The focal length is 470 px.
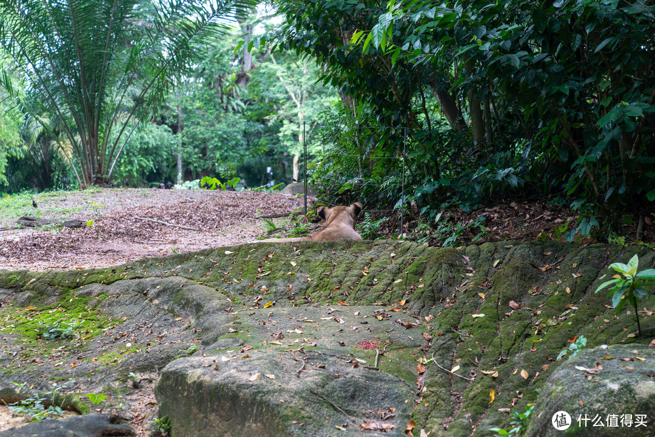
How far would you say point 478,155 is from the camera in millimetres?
6734

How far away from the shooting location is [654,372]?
2328 mm

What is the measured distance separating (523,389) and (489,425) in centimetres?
40

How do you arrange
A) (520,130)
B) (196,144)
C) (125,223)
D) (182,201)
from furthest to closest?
(196,144)
(182,201)
(125,223)
(520,130)

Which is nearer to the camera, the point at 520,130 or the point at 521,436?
the point at 521,436

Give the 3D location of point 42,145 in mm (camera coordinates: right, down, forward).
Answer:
(-15343, -3929, 25047)

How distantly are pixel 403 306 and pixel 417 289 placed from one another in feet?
0.82

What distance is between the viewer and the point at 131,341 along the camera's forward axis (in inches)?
192

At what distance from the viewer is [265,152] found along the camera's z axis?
28.8 meters

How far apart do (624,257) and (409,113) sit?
3.83 meters

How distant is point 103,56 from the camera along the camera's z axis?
549 inches

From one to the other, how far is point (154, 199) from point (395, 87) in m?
9.29

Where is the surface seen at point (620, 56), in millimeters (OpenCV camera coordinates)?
(2452, -1356, 3895)

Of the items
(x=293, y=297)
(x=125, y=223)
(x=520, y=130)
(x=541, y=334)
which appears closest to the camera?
(x=541, y=334)

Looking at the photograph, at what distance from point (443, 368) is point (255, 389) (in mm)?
1473

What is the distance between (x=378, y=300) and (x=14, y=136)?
21.9 metres

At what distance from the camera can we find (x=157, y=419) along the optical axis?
349cm

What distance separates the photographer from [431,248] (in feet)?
17.0

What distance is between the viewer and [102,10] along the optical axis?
13188 millimetres

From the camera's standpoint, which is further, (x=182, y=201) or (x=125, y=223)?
(x=182, y=201)

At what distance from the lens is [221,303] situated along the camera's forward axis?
513 centimetres

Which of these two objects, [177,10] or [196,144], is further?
[196,144]

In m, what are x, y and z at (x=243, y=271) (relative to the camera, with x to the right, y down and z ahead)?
(-1.05, 0.66, 5.85)
